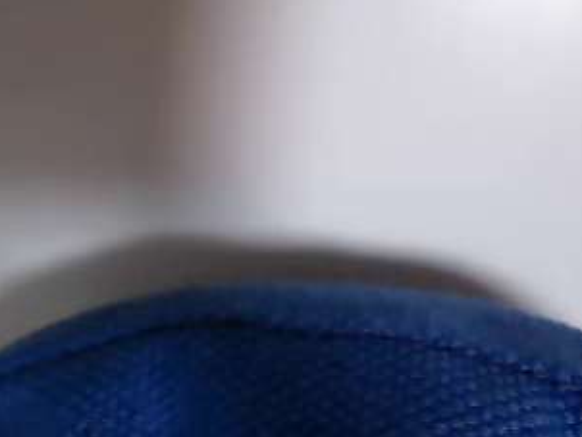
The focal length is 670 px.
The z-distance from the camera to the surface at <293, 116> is 4.3 in.
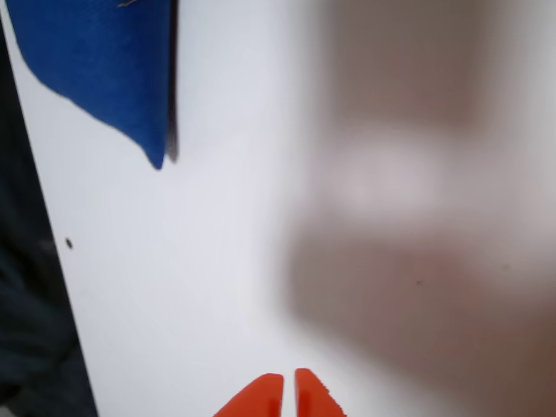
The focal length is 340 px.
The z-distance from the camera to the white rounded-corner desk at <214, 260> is 6.7 in.
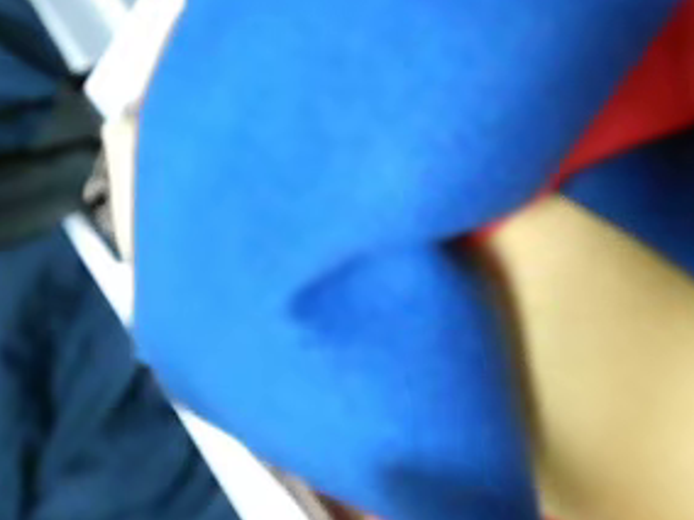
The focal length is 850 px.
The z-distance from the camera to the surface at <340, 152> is 3.8 in.
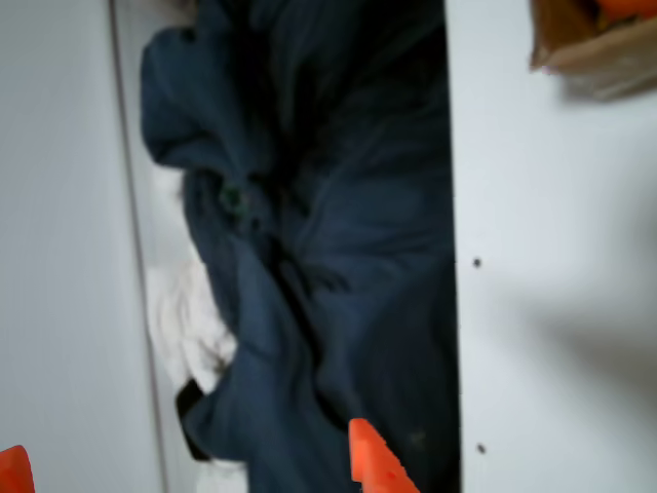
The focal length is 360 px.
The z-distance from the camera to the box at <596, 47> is 5.4 in.
